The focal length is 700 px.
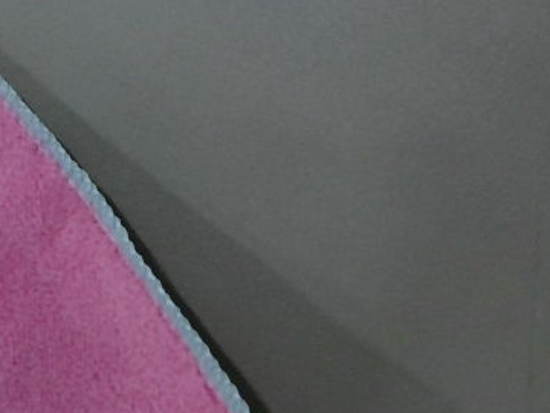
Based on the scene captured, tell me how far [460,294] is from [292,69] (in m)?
0.075

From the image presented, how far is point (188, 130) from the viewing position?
201 mm

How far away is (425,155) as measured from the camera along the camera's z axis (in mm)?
184

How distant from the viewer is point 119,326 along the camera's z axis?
199mm

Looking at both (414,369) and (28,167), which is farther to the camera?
(28,167)

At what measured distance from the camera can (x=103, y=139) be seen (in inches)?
8.19

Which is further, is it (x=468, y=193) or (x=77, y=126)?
(x=77, y=126)

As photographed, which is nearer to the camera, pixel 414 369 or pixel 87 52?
pixel 414 369

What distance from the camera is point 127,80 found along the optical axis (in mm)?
206

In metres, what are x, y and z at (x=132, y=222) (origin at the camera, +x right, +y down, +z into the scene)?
(-0.042, 0.005, 0.206)

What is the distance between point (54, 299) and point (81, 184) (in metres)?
0.034

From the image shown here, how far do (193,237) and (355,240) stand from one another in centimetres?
4.6

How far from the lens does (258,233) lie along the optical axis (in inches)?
7.71

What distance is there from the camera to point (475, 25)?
0.594ft

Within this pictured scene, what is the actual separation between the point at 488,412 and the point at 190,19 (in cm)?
13.4

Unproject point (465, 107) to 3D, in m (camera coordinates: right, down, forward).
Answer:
(0.049, -0.025, 0.182)

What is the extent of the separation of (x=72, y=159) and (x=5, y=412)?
76 mm

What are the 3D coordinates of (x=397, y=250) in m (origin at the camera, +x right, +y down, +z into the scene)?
(0.032, 0.012, 0.186)

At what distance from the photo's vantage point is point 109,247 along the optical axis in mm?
206

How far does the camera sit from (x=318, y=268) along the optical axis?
7.54 inches

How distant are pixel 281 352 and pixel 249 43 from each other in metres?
0.086
